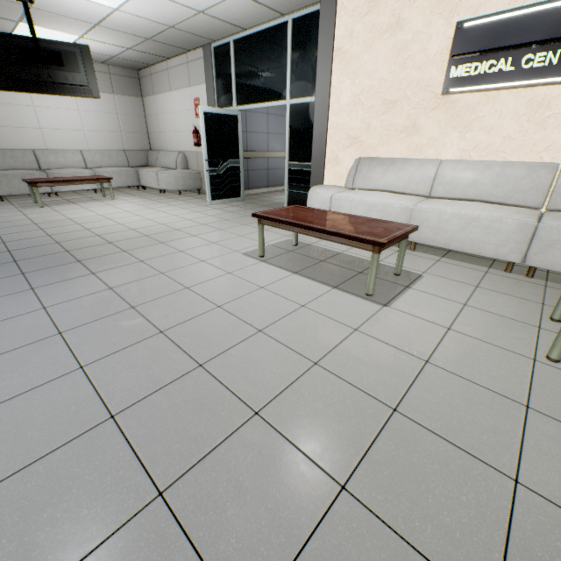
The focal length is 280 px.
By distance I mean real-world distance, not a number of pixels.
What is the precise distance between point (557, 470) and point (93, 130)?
1090 cm

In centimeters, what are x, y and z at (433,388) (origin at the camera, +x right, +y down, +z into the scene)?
(86, 61, 157)

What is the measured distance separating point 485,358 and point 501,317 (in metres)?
0.67

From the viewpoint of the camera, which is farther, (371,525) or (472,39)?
(472,39)

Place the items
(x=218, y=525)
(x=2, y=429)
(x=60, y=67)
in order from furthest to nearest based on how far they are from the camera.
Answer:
(x=60, y=67), (x=2, y=429), (x=218, y=525)

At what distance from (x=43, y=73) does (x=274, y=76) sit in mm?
4088

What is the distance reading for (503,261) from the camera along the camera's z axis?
3426mm

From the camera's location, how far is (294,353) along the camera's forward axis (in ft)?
5.99

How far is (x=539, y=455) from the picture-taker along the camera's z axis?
1235 millimetres

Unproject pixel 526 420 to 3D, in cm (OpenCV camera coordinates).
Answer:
(122, 70, 140)

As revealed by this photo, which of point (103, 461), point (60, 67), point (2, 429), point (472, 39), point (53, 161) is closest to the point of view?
point (103, 461)

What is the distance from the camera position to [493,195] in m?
3.42

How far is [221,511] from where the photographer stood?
3.37 ft

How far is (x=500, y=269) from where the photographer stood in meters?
3.19

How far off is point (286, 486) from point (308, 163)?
538 centimetres

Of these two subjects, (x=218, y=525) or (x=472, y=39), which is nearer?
(x=218, y=525)

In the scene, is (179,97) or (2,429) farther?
(179,97)

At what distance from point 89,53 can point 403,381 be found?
733 cm

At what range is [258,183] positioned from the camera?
8.44m

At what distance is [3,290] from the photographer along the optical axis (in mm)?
2562

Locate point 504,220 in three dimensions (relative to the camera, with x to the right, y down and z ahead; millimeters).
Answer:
(2352, -630, 2945)

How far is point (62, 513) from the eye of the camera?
102 centimetres

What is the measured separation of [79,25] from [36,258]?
5137 millimetres
